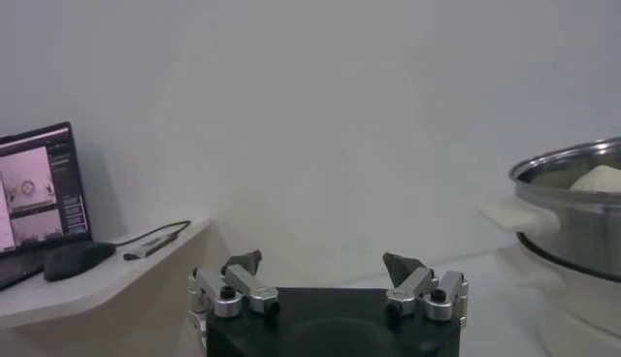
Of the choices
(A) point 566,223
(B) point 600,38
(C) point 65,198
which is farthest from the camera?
(C) point 65,198

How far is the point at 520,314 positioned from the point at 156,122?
0.736 m

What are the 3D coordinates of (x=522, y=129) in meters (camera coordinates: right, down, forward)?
(0.403, -0.096, 0.605)

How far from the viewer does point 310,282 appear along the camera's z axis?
69.6cm

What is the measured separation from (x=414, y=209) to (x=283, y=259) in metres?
0.297

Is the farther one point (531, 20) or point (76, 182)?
point (76, 182)

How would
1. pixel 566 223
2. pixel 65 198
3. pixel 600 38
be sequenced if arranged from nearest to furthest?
pixel 566 223 < pixel 600 38 < pixel 65 198

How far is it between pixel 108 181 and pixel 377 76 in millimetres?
623

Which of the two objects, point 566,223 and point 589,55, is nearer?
point 566,223

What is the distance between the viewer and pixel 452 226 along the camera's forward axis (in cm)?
64.7

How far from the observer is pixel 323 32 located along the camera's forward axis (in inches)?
24.15

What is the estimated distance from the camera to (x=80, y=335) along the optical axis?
2.533 feet

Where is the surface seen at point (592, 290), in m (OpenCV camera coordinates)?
(0.243, 0.096, 0.274)

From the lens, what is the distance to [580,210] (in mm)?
265

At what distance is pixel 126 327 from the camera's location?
29.81 inches

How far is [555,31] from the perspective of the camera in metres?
0.575

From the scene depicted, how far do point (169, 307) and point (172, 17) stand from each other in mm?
632

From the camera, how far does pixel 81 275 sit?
0.440 metres

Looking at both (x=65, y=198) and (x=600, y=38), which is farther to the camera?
(x=65, y=198)

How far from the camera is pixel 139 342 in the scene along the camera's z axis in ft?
2.499

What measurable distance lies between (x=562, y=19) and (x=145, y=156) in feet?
2.808

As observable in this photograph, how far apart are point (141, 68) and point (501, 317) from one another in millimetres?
790

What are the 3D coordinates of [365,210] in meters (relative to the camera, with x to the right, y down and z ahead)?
(0.110, 0.062, 0.659)
